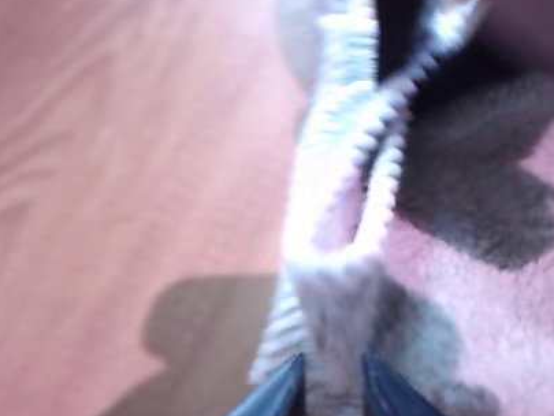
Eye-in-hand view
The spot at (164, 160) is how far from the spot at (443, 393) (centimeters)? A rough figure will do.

Around 14 cm.

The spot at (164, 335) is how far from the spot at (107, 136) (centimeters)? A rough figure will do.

Around 9 cm.

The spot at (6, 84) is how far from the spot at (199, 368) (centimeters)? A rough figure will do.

Around 15 cm.

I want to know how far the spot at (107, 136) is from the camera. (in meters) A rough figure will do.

Around 0.26 m.

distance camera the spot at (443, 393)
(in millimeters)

Around 182 mm.

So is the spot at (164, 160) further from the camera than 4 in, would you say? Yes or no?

Yes.

